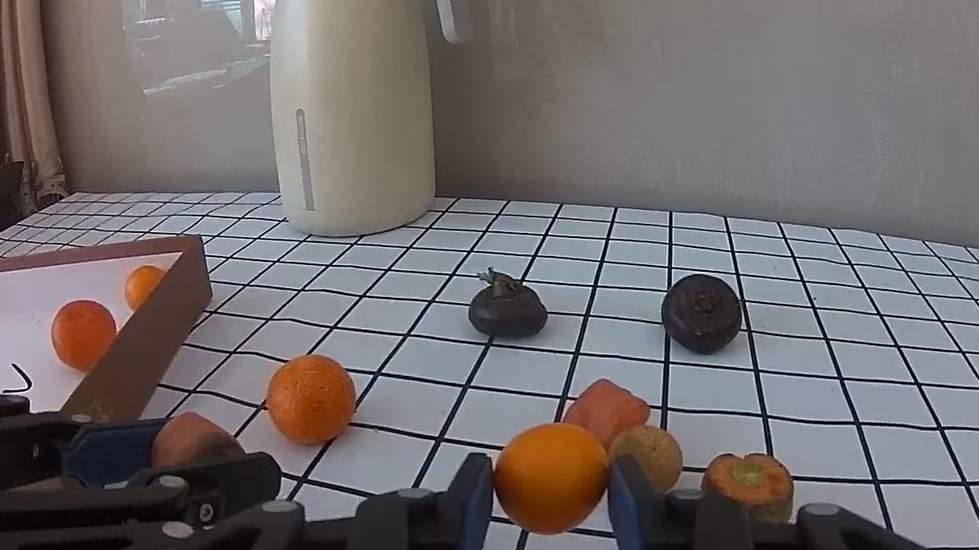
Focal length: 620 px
Checking: how far is the dark round fruit at (700, 308) from my camera right now? No need to be exact. 317 mm
Along the viewing direction, how far away is the small orange at (311, 393)? No need to be exact. 241 mm
What's the dark round fruit at (700, 308)'s width? No need to be exact. 44 mm
